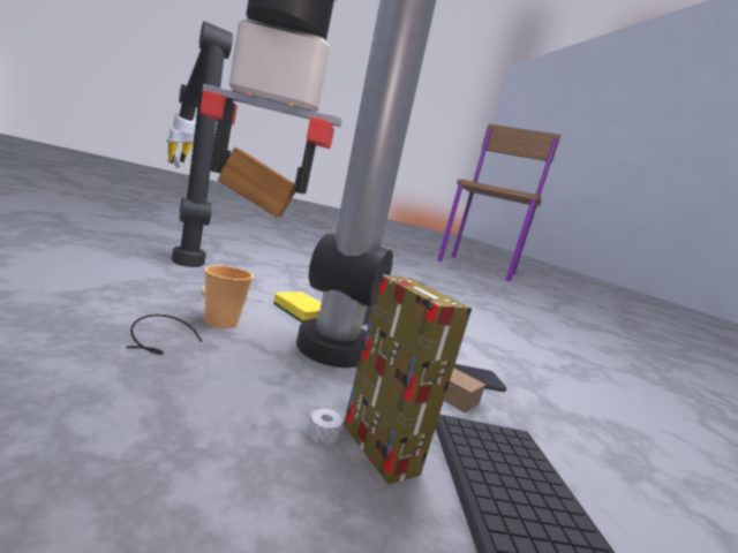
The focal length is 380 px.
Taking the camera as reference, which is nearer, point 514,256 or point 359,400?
point 359,400

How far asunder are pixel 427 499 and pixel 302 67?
0.39 meters

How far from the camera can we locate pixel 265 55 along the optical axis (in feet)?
0.95

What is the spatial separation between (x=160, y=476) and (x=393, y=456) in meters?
0.20

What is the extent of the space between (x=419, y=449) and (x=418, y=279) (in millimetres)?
1102

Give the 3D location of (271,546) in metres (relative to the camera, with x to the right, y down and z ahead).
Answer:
(-0.072, 0.199, 0.281)

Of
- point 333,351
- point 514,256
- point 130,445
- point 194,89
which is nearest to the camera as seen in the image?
point 130,445

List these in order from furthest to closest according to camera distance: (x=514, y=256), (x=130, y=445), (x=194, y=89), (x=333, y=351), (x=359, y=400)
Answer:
(x=514, y=256) > (x=194, y=89) > (x=333, y=351) > (x=359, y=400) > (x=130, y=445)

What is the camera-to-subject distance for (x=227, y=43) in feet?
2.85

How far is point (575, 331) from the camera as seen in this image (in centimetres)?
123.2

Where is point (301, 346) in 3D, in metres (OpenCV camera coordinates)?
(-0.106, 0.109, 0.599)

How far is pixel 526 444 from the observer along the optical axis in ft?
1.54

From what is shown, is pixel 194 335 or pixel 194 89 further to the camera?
pixel 194 89

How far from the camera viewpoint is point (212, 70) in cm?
86.6

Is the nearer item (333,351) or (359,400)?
(359,400)

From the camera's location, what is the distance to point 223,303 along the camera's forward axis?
607mm

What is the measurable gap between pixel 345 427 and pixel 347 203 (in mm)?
305

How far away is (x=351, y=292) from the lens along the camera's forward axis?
0.57m

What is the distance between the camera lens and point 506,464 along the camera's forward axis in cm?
41.8

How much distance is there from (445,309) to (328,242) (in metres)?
0.29

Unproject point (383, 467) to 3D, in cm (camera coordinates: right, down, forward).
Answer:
(1.4, 18.8, 37.7)

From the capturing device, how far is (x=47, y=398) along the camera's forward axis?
37.5 centimetres

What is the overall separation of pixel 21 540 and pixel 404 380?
0.951ft
